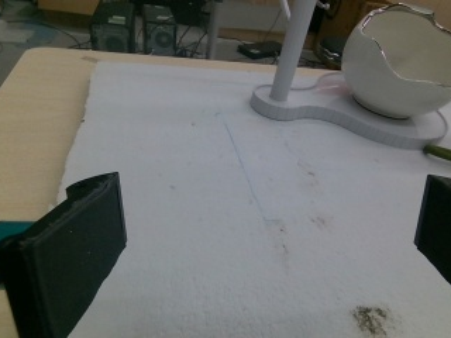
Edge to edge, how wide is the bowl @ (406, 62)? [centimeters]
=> Close to 12.6cm.
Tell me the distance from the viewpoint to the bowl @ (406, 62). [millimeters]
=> It's about 391mm away.
